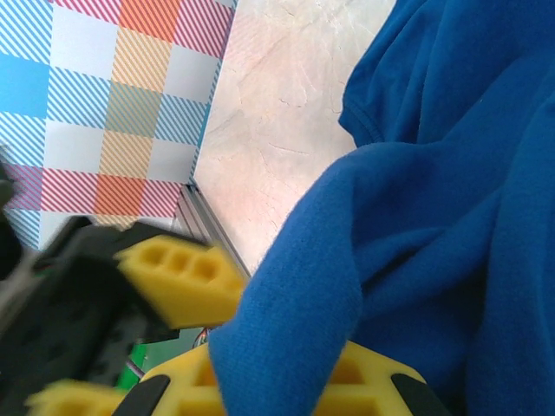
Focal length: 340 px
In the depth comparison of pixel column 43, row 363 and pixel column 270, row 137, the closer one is pixel column 43, row 363.
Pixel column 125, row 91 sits 58.8 centimetres from the camera.
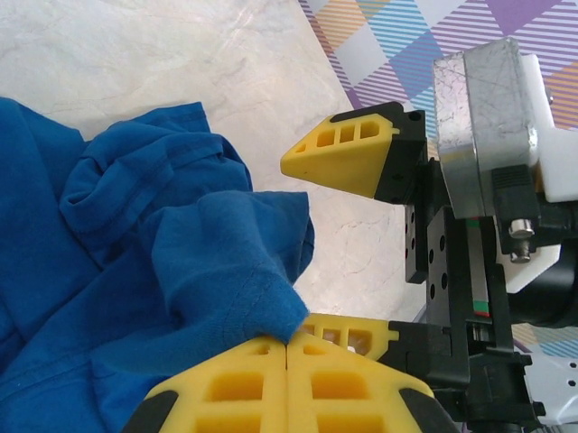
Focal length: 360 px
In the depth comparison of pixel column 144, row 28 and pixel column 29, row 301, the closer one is pixel column 29, row 301.
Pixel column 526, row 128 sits 8.7 centimetres from the camera.
